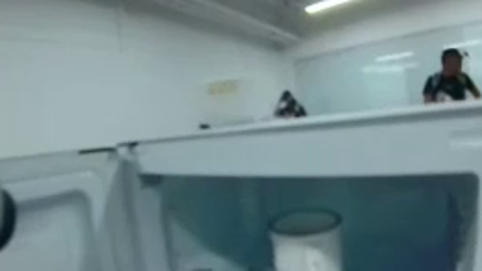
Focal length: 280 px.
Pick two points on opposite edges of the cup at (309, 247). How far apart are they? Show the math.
Actual size ≈ 5.7 cm
Edge pixels: (273, 247), (340, 247)
Apparent size = 340 - 273 = 67 px
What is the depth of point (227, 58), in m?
4.248
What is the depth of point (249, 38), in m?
4.684
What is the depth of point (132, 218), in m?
0.254
